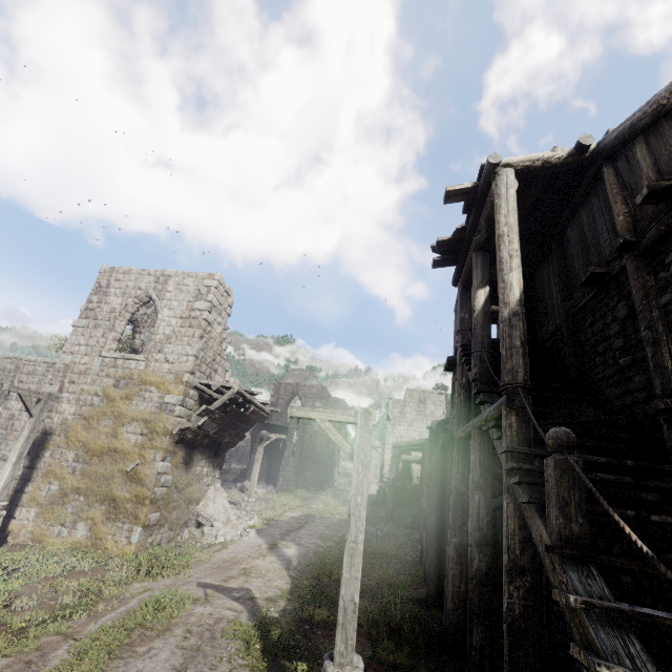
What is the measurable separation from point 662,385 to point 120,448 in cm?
1545

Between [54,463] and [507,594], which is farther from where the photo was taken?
[54,463]

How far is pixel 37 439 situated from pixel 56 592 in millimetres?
6898

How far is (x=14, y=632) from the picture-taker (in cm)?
673

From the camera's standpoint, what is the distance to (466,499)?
893 cm

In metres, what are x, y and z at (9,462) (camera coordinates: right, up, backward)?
(-10.74, -4.17, -11.07)

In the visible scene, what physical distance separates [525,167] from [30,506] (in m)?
18.7

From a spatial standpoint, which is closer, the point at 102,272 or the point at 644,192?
the point at 644,192

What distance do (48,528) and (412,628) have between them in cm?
1238

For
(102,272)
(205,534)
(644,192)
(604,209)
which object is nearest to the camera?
(644,192)

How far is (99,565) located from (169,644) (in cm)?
550

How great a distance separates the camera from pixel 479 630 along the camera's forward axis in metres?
6.14

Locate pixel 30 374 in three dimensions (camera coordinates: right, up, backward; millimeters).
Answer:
(-14234, -1788, -15680)

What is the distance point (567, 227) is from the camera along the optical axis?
28.6 ft

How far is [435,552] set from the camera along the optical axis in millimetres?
10828

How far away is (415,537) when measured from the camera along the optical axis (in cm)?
1884

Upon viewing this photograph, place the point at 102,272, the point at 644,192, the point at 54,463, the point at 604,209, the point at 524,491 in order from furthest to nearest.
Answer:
the point at 102,272 → the point at 54,463 → the point at 604,209 → the point at 644,192 → the point at 524,491

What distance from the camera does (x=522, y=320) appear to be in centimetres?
588

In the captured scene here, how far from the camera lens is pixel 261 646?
694 centimetres

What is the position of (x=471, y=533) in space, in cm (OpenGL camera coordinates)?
(275, -400, -680)

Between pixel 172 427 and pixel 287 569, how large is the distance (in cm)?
658

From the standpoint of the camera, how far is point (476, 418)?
7387 mm

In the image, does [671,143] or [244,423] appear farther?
[244,423]
